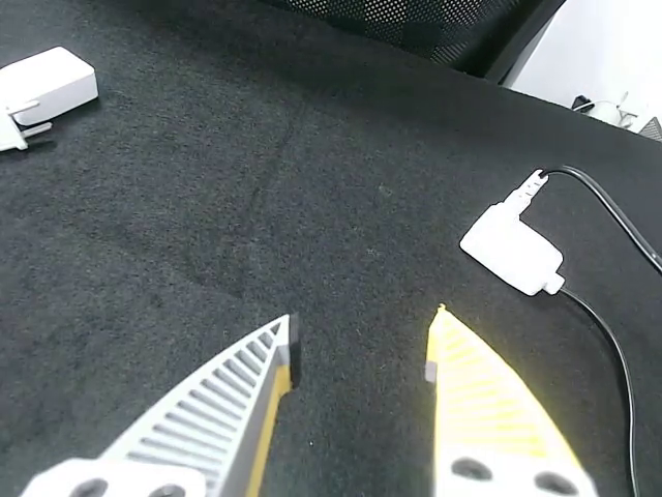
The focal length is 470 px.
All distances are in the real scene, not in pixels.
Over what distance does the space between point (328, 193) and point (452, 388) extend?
173mm

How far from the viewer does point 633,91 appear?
1239mm

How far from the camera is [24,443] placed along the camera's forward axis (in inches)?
6.25

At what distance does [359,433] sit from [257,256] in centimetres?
9.2

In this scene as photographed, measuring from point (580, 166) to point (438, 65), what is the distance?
134mm

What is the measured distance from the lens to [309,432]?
0.602ft

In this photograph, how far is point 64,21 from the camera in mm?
298

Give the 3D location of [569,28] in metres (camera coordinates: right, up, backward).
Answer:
(0.688, 0.588, -1.300)

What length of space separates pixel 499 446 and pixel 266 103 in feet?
0.844

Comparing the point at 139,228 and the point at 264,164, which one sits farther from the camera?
the point at 264,164

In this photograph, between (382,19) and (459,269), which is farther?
(382,19)

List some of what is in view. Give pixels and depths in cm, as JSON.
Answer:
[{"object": "white block", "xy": [47, 82], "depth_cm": 23.6}]

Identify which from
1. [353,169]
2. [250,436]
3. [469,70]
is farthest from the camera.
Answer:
[469,70]

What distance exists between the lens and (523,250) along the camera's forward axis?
0.249 metres

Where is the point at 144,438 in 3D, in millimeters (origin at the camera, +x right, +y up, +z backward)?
(-29, -33, -78)

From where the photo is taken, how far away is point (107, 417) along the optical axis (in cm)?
16.9

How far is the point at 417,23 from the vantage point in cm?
38.3

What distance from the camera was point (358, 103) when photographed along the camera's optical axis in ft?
1.068
